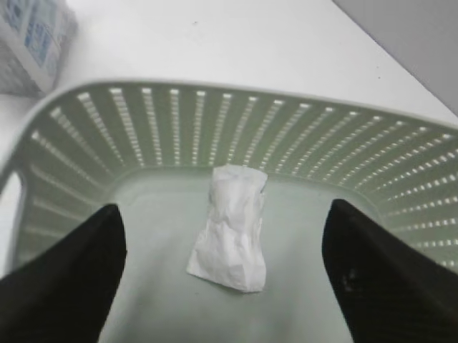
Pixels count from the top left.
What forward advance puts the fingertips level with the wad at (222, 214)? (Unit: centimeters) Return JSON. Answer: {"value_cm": 6.5}
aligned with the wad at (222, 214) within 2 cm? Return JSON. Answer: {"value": false}
